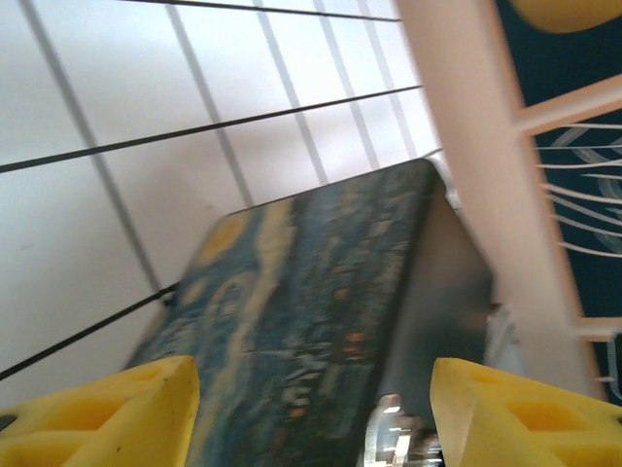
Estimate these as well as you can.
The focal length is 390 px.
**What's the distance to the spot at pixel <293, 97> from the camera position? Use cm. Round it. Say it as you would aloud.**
thirty-eight centimetres

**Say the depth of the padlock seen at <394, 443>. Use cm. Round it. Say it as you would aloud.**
twelve centimetres

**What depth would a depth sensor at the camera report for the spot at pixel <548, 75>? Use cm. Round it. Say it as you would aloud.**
fifty-four centimetres

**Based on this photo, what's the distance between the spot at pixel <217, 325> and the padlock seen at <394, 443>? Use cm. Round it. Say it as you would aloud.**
eleven centimetres

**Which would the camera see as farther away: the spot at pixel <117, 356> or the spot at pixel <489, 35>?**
the spot at pixel <489, 35>

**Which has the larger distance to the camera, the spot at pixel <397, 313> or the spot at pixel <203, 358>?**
the spot at pixel <203, 358>

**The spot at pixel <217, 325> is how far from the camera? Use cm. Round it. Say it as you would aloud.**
twenty centimetres

